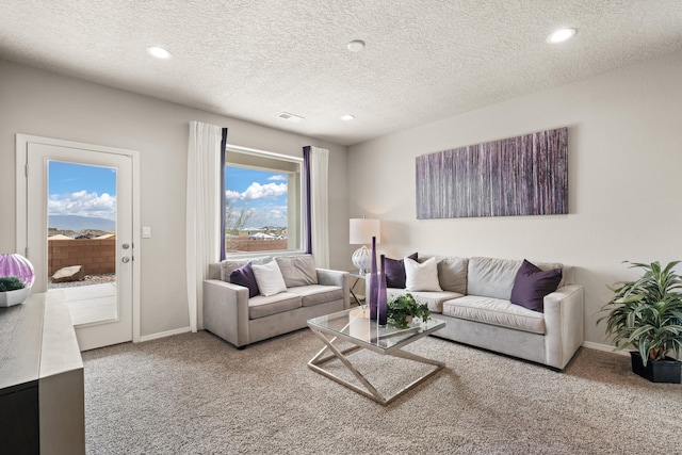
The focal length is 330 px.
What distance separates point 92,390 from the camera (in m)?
2.37

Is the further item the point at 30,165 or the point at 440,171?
the point at 440,171

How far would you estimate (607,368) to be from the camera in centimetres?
268

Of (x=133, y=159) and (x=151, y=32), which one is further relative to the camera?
(x=133, y=159)

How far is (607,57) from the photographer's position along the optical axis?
2.78 meters

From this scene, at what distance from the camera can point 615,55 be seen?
276 centimetres

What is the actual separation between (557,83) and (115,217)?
467 cm

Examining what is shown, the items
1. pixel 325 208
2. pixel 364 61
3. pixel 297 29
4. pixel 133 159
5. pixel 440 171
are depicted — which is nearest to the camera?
pixel 297 29

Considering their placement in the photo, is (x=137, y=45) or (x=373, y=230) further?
(x=373, y=230)

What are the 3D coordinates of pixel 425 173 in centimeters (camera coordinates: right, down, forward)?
(116, -74, 444)

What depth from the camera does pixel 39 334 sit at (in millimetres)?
1307

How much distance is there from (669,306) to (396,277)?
2.34 metres

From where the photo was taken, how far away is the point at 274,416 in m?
2.04

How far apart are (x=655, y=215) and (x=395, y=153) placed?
298 centimetres

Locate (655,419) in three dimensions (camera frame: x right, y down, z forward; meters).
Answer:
(1.91, 1.16, 1.97)

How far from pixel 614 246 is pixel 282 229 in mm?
3948

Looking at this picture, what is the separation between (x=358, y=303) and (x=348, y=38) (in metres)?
3.62

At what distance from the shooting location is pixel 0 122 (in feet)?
8.97

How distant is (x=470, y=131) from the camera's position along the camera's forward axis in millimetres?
4027

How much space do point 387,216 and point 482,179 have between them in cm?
153

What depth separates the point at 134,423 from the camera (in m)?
1.97

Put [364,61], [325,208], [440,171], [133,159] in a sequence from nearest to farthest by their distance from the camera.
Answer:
[364,61] < [133,159] < [440,171] < [325,208]

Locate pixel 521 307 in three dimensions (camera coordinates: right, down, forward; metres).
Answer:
(1.64, 0.73, 2.96)
